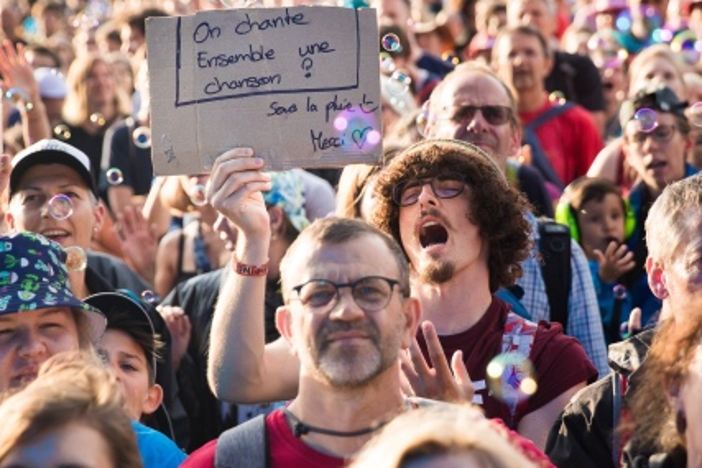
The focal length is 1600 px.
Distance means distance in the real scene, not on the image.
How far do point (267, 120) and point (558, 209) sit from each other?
2.09 meters

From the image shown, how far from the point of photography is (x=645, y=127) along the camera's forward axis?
6.00m

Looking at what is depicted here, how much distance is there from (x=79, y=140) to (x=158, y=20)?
4424 millimetres

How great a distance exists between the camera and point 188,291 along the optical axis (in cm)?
535

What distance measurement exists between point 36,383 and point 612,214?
3173 millimetres

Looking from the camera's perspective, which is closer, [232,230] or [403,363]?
[403,363]

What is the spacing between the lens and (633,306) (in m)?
5.64

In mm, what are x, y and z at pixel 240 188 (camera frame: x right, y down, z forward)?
(-280, -117, 4060)

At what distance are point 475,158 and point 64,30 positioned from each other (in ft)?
34.5

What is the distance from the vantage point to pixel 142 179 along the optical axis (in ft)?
26.4

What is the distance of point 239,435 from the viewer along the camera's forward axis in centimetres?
338

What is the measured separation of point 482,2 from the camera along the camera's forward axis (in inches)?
419

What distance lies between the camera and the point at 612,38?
9297 millimetres

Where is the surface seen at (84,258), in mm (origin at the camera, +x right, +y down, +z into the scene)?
(-803, 74, 4828)

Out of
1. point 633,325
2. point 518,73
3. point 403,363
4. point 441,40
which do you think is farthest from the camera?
point 441,40

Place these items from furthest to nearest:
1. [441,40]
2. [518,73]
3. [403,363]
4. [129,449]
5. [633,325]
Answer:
[441,40] → [518,73] → [633,325] → [403,363] → [129,449]

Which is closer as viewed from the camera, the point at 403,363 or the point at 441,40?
the point at 403,363

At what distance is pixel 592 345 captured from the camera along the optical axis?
15.8ft

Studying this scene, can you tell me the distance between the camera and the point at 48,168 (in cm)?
533

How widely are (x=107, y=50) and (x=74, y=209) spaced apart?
20.4 feet

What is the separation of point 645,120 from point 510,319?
78.3 inches

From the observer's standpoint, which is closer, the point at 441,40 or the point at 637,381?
the point at 637,381

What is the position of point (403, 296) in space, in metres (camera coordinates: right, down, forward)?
(0.11, 0.14, 3.47)
